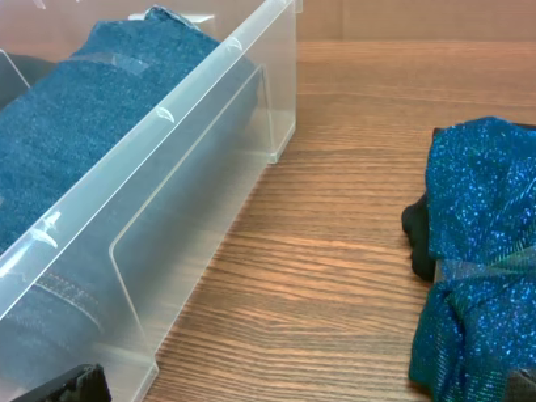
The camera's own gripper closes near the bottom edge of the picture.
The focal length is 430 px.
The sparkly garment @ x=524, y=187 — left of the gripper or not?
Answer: no
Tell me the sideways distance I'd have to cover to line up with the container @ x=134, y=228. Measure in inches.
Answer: left 3.0 inches
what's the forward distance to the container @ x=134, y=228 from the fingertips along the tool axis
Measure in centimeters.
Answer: about 10.2 centimeters
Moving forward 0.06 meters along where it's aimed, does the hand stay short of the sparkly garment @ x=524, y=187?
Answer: yes
